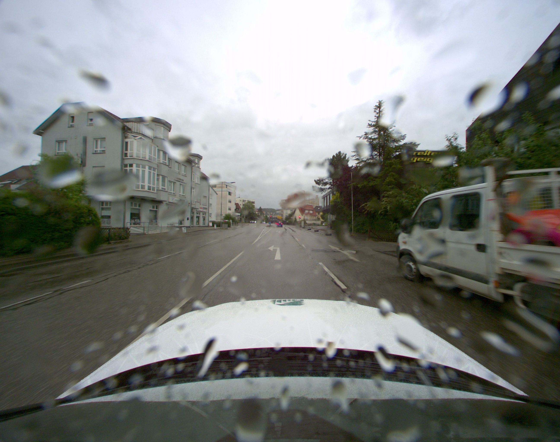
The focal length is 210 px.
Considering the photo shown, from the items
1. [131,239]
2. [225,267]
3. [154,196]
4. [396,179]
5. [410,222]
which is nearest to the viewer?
[410,222]

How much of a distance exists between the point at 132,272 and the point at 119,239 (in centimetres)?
966

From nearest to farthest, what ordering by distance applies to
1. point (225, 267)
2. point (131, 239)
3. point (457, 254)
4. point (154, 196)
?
point (457, 254) < point (225, 267) < point (131, 239) < point (154, 196)

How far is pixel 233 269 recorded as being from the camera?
6.56m

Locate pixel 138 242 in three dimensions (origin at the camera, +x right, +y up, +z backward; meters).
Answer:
(-9.76, -1.50, -14.03)

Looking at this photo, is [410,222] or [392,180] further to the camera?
[392,180]

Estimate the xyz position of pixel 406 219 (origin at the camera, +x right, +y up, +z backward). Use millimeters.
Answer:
(2991, 11, -5115)

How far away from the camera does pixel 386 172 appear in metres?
18.5

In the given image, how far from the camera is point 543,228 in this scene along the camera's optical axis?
8.40 ft

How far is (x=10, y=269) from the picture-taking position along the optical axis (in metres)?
6.54

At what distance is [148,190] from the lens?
20.8m

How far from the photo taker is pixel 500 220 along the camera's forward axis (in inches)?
122

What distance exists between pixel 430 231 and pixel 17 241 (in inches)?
548

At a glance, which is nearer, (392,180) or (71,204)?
(71,204)

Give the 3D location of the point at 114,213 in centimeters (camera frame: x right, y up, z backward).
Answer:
(-1663, 57, -2061)

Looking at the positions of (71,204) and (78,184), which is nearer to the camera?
(71,204)

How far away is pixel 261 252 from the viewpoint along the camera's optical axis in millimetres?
10049

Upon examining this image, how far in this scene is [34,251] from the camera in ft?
29.0

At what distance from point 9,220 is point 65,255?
113 inches

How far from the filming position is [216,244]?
1380 centimetres

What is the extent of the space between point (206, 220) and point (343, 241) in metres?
32.4

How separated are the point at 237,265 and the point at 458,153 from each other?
30.2 feet

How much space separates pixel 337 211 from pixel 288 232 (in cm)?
812
